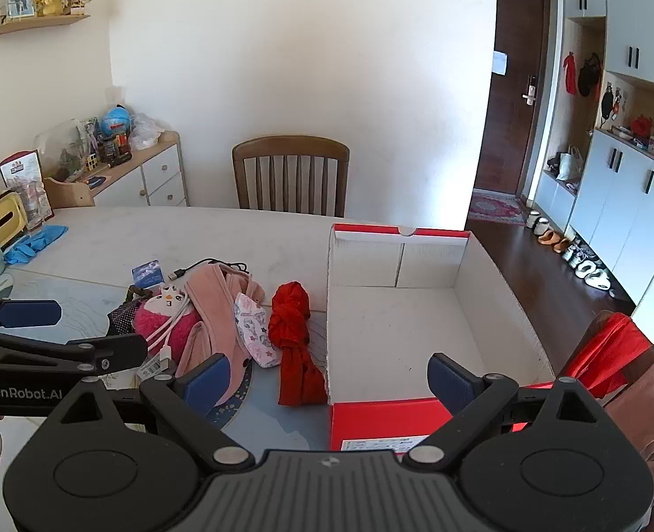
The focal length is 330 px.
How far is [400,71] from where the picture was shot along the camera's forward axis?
3.498 ft

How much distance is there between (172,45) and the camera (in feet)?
3.476

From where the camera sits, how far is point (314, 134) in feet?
4.127

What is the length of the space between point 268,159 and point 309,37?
51.2 cm

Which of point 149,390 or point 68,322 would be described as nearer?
point 149,390

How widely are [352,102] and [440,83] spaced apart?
13.71 inches

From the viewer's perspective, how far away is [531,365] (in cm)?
26.6

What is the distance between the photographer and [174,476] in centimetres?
4.4

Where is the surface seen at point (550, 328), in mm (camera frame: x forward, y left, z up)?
(1437, -1167, -316)

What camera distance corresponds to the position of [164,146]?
1.220 metres

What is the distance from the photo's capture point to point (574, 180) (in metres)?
2.102

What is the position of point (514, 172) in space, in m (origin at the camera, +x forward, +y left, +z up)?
(2.720, -1.778, 0.904)

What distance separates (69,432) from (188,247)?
0.606 meters

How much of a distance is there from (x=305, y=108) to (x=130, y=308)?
3.480 feet

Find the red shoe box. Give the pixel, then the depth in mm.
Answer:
(422, 319), 453 mm

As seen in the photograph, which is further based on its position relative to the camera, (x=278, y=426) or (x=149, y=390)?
(x=278, y=426)

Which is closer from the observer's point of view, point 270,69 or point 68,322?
point 68,322

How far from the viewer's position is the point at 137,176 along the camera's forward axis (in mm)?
1046
